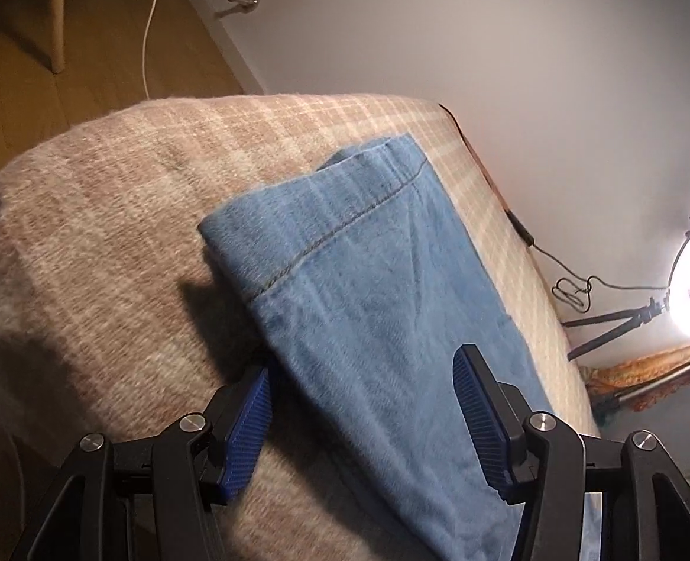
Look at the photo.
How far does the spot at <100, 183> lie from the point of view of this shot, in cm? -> around 9.4 centimetres
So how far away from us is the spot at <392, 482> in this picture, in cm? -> around 11.4 centimetres
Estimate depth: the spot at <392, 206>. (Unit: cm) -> around 17.6 centimetres
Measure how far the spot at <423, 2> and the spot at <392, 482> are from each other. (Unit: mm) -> around 670 millimetres
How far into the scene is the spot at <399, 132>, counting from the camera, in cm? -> around 30.5 centimetres
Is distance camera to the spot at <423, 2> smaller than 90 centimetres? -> yes
